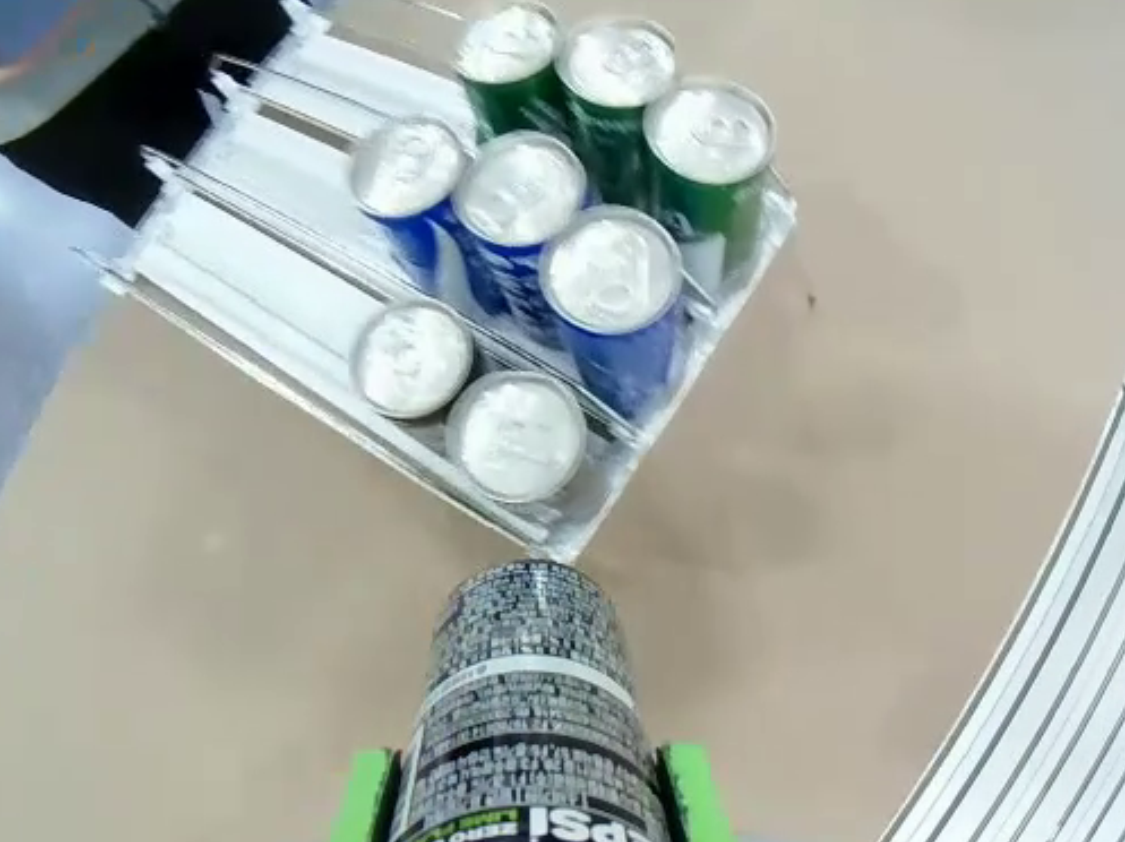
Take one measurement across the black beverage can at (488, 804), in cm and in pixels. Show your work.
True span ≈ 4.3 cm
Edges: (394, 804), (664, 804)
Apparent span = 664 - 394 = 270 px
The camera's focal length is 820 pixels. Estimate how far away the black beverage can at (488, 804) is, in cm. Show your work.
Distance from the camera = focal length · true span / apparent span = 820 · 4.3 / 270 = 13.1 cm
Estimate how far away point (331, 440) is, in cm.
46.0
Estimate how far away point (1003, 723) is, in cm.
49.9
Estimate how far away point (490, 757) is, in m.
0.124
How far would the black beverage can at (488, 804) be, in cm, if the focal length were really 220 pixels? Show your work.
Distance from the camera = focal length · true span / apparent span = 220 · 4.3 / 270 = 3.5 cm
